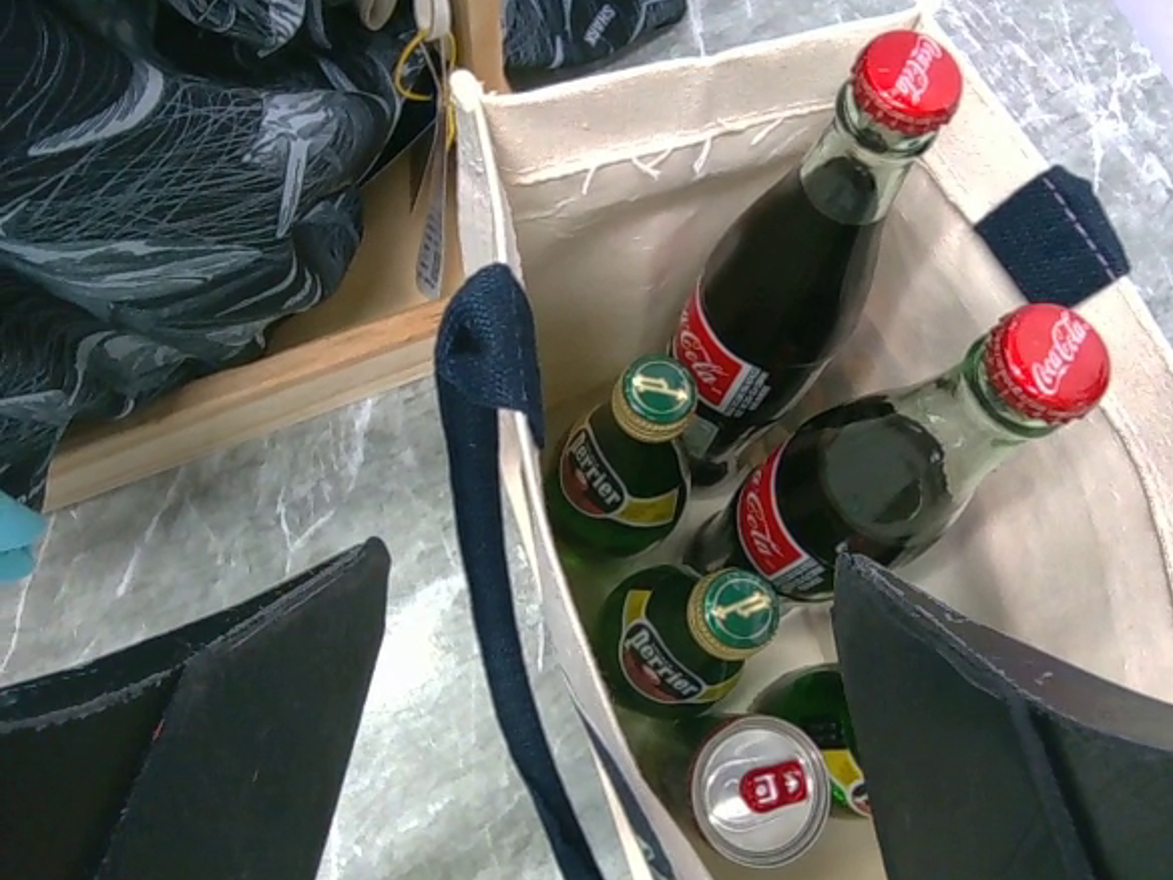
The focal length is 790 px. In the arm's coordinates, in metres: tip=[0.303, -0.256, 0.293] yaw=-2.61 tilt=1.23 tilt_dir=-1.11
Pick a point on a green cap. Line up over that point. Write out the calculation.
Green cap: pixel (734, 609)
Spot straight below the gripper: (536, 684)
Offset right in the image ≈ 0.051 m
Offset up in the image ≈ 0.010 m
Image right, in the arm's axes = (cos(yaw), sin(yaw)) = (cos(-2.61), sin(-2.61)) = (-0.862, -0.507)
Image up, in the arm's axes = (-sin(yaw), cos(yaw)) = (0.507, -0.862)
Move = offset right * image right + offset up * image up = 0.051 * (-0.862, -0.507) + 0.010 * (0.507, -0.862) = (-0.039, -0.034) m
New position = tip + move = (0.303, -0.256) + (-0.039, -0.034) = (0.264, -0.290) m
Distance to move = sqrt((-0.039)^2 + (-0.034)^2) = 0.052 m
Lined up before the move (within 0.02 m)? 0.052 >= 0.02, so no
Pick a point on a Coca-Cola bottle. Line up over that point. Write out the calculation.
Coca-Cola bottle: pixel (872, 479)
Spot straight below the gripper: (536, 684)
Offset right in the image ≈ 0.087 m
Offset up in the image ≈ 0.045 m
Image right, in the arm's axes = (cos(yaw), sin(yaw)) = (cos(-2.61), sin(-2.61)) = (-0.862, -0.507)
Image up, in the arm's axes = (-sin(yaw), cos(yaw)) = (0.507, -0.862)
Move = offset right * image right + offset up * image up = 0.087 * (-0.862, -0.507) + 0.045 * (0.507, -0.862) = (-0.052, -0.083) m
New position = tip + move = (0.303, -0.256) + (-0.052, -0.083) = (0.251, -0.339) m
Distance to move = sqrt((-0.052)^2 + (-0.083)^2) = 0.098 m
Lined up before the move (within 0.02 m)? 0.098 >= 0.02, so no
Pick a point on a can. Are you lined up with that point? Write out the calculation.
Can: pixel (752, 790)
Spot straight below the gripper: (536, 684)
Offset right in the image ≈ 0.072 m
Offset up in the image ≈ -0.045 m
Image right, in the arm's axes = (cos(yaw), sin(yaw)) = (cos(-2.61), sin(-2.61)) = (-0.862, -0.507)
Image up, in the arm's axes = (-sin(yaw), cos(yaw)) = (0.507, -0.862)
Move = offset right * image right + offset up * image up = 0.072 * (-0.862, -0.507) + (-0.045) * (0.507, -0.862) = (-0.085, 0.002) m
New position = tip + move = (0.303, -0.256) + (-0.085, 0.002) = (0.218, -0.254) m
Distance to move = sqrt((-0.085)^2 + 0.002^2) = 0.085 m
Lined up (within 0.02 m)? 0.085 >= 0.02, so no
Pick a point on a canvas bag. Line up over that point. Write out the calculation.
Canvas bag: pixel (1113, 551)
Spot straight below the gripper: (536, 684)
Offset right in the image ≈ 0.164 m
Offset up in the image ≈ 0.026 m
Image right, in the arm's axes = (cos(yaw), sin(yaw)) = (cos(-2.61), sin(-2.61)) = (-0.862, -0.507)
Image up, in the arm's axes = (-sin(yaw), cos(yaw)) = (0.507, -0.862)
Move = offset right * image right + offset up * image up = 0.164 * (-0.862, -0.507) + 0.026 * (0.507, -0.862) = (-0.128, -0.106) m
New position = tip + move = (0.303, -0.256) + (-0.128, -0.106) = (0.175, -0.362) m
Distance to move = sqrt((-0.128)^2 + (-0.106)^2) = 0.166 m
Lined up before the move (within 0.02 m)? 0.166 >= 0.02, so no
